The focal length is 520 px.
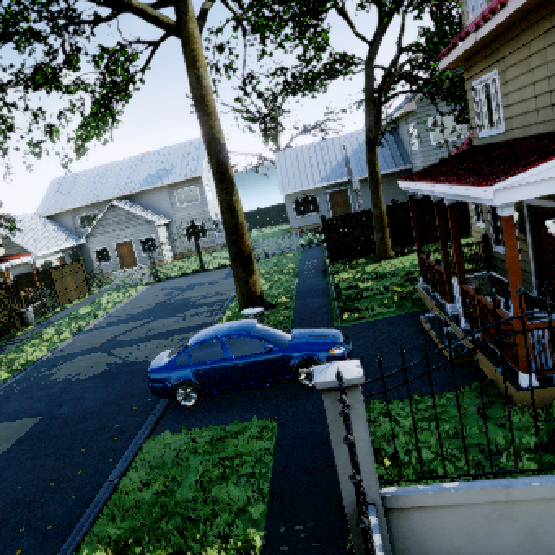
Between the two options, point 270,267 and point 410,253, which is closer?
point 410,253

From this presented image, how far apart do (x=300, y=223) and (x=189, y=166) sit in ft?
33.3

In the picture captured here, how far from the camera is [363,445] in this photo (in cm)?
505

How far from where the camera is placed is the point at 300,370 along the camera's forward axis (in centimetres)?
1113

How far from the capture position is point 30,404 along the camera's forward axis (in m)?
13.7

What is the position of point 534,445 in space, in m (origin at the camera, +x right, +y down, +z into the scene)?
(3.32, 2.26, 7.60)

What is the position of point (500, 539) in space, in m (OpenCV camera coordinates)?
(2.05, 2.49, 5.28)

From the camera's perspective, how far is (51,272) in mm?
29647

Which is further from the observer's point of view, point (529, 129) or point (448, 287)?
point (448, 287)

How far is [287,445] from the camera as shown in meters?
8.89

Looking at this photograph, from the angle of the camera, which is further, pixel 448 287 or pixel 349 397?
pixel 448 287

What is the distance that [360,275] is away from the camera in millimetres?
21119

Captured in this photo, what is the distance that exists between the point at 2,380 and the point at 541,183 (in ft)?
54.2

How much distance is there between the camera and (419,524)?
5308mm

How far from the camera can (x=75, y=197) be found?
1712 inches

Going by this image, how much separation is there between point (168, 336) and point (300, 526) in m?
12.6

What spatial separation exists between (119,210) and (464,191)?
1360 inches

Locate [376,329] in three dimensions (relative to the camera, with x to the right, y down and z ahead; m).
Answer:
(2.44, 1.40, 14.19)

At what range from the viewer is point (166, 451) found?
9.28m

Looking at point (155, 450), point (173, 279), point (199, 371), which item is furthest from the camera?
point (173, 279)

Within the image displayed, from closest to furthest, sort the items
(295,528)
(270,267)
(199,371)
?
(295,528) → (199,371) → (270,267)

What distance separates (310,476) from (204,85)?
43.4 feet

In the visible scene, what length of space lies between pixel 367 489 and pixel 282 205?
51.5m
